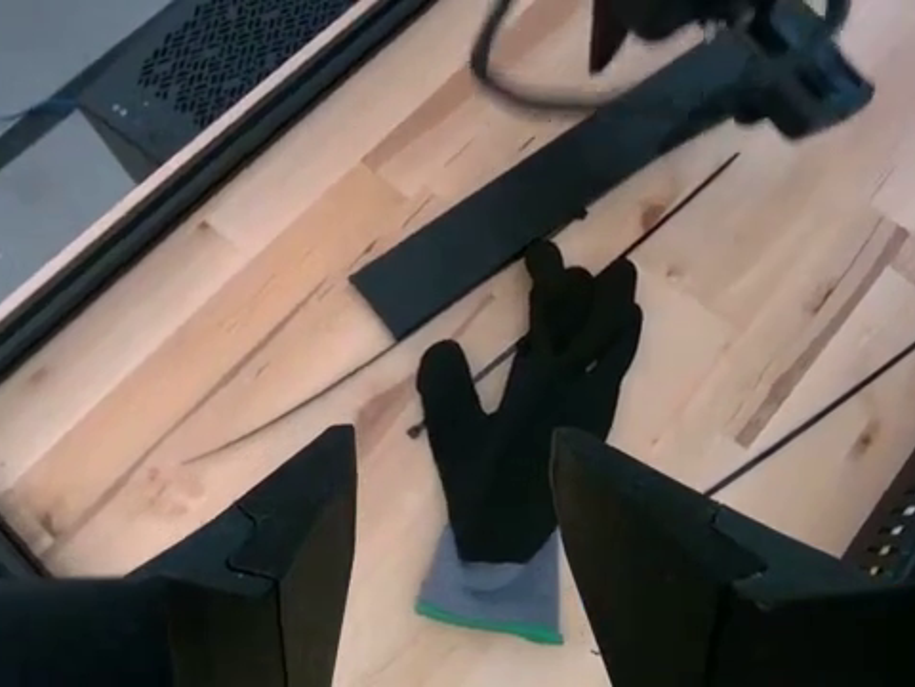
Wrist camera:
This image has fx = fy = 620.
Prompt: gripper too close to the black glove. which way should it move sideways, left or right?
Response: left

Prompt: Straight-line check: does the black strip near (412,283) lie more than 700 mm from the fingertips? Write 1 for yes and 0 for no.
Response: 0

